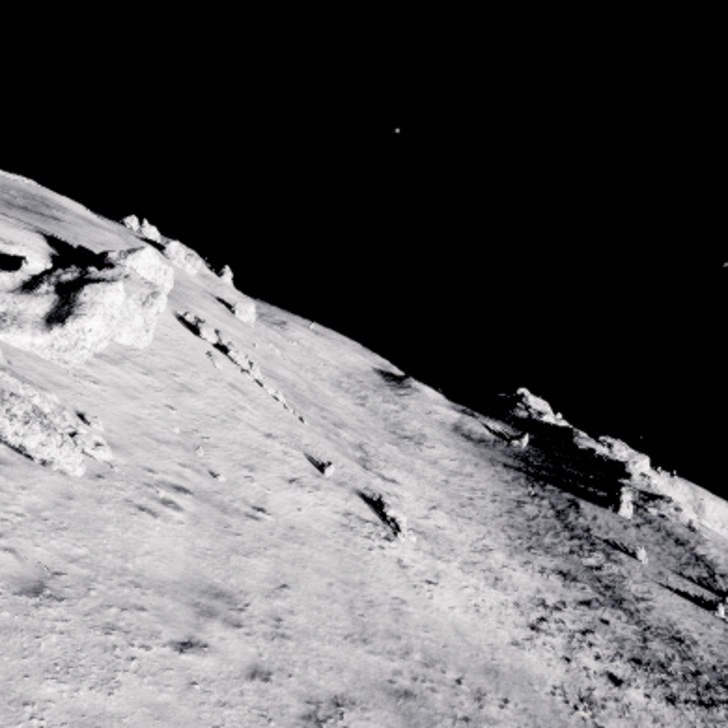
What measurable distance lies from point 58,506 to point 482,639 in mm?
13227

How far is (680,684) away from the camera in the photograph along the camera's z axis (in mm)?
25774

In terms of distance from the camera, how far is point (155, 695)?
703 cm

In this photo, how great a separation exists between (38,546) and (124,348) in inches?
472

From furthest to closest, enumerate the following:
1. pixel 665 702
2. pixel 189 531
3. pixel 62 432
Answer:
pixel 665 702 > pixel 189 531 > pixel 62 432

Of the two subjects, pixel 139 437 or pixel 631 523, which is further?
pixel 631 523

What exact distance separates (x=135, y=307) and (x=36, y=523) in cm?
1190

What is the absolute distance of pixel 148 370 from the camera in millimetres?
19453

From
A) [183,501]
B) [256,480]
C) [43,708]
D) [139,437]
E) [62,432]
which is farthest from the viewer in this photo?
[256,480]

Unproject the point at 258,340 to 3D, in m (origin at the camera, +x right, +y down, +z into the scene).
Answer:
(-10.31, -2.38, 59.54)

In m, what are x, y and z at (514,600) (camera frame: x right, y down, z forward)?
(6.39, 9.91, 25.53)

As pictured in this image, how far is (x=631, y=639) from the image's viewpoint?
2974 centimetres

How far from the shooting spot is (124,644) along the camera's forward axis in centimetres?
753

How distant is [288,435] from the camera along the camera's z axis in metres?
24.3

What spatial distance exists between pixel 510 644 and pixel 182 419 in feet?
40.7

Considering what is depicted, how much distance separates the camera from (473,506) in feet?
160

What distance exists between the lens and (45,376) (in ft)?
46.7

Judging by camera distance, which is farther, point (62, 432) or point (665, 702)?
point (665, 702)

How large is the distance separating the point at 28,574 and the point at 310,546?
9281 millimetres

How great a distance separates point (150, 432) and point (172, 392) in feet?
11.8

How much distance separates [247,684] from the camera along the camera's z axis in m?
8.48

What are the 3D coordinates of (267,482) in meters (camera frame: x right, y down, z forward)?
(-2.87, 3.57, 18.50)

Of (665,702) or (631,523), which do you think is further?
(631,523)
